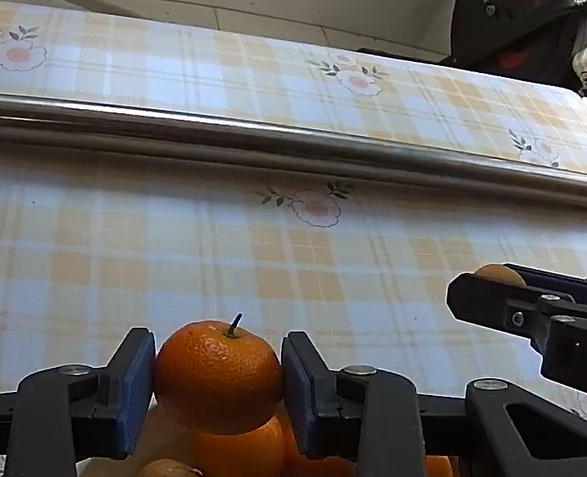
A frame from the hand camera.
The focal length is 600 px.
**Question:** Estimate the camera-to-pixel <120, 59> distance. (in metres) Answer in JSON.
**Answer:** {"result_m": 0.405}

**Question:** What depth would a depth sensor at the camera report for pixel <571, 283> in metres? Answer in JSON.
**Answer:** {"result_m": 0.236}

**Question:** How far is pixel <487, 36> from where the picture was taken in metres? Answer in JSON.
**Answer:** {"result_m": 1.304}

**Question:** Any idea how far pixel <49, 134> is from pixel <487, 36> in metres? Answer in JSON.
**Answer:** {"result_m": 1.227}

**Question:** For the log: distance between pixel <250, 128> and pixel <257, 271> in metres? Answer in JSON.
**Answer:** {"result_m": 0.088}

